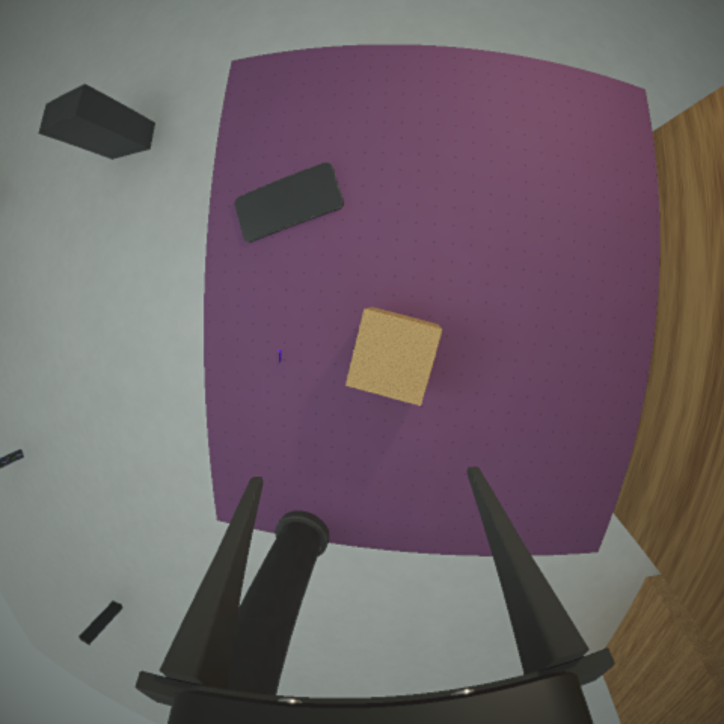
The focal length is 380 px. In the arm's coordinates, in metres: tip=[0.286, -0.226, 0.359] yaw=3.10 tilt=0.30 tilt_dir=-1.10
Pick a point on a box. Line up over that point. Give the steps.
Box: pixel (394, 355)
Spot straight below the gripper: (397, 359)
Gap right in the picture ≈ -0.003 m
Gap up in the picture ≈ 0.005 m
Picture right, in the arm's axes = (cos(yaw), sin(yaw)) = (cos(3.10), sin(3.10)) = (-0.999, 0.042)
Picture up, in the arm's axes = (-sin(yaw), cos(yaw)) = (-0.042, -0.999)
Move = gap right × picture right + gap up × picture up = -0.003 × (-0.999, 0.042) + 0.005 × (-0.042, -0.999) = (0.003, -0.005) m
New position = tip + move = (0.286, -0.226) + (0.003, -0.005) = (0.289, -0.231) m
Distance to move = √(0.003² + (-0.005)²) = 0.006 m
Lined up to begin with (within 0.02 m)? 0.006 < 0.02, so yes
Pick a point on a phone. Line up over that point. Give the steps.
Phone: pixel (288, 202)
Spot straight below the gripper: (397, 359)
Gap right in the picture ≈ -0.142 m
Gap up in the picture ≈ 0.210 m
Picture right, in the arm's axes = (cos(yaw), sin(yaw)) = (cos(3.10), sin(3.10)) = (-0.999, 0.042)
Picture up, in the arm's axes = (-sin(yaw), cos(yaw)) = (-0.042, -0.999)
Move = gap right × picture right + gap up × picture up = -0.142 × (-0.999, 0.042) + 0.210 × (-0.042, -0.999) = (0.133, -0.216) m
New position = tip + move = (0.286, -0.226) + (0.133, -0.216) = (0.419, -0.442) m
Distance to move = √(0.133² + (-0.216)²) = 0.254 m
Lined up to begin with (within 0.02 m)? 0.254 ≥ 0.02, so no
